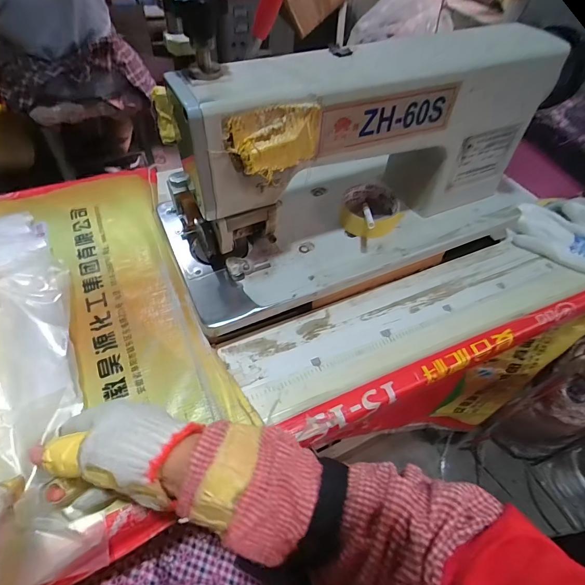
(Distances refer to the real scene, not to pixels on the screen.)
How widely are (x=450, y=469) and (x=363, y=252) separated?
94.9cm

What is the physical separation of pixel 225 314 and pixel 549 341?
604 millimetres

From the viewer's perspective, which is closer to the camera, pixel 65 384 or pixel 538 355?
pixel 65 384

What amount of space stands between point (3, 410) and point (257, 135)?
326mm

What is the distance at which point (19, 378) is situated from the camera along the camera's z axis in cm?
33.1

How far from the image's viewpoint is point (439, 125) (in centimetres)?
41.3

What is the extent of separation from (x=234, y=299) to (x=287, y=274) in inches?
2.87

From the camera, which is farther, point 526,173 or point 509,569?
point 526,173

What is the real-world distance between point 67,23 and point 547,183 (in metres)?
1.326

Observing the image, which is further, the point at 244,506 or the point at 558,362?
the point at 558,362

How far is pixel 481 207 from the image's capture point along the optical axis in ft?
1.742

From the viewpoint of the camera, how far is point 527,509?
1.106 meters

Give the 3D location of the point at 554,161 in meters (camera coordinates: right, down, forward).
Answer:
(0.449, -0.224, 0.619)

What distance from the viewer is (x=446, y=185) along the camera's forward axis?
1.637 ft

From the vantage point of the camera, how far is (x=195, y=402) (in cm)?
36.4

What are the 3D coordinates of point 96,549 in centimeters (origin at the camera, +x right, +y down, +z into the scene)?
(-15.8, 20.7, 28.7)

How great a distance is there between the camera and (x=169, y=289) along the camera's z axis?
440mm

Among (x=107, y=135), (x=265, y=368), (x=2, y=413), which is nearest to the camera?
(x=2, y=413)

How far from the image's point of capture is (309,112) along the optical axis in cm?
32.3

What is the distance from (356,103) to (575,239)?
45.4 cm

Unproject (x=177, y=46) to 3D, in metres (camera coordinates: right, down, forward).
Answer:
(-0.105, -0.224, 0.329)

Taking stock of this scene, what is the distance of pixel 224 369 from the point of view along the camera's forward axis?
39.5 cm

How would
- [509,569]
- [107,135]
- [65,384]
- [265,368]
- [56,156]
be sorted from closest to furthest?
[509,569] < [65,384] < [265,368] < [56,156] < [107,135]
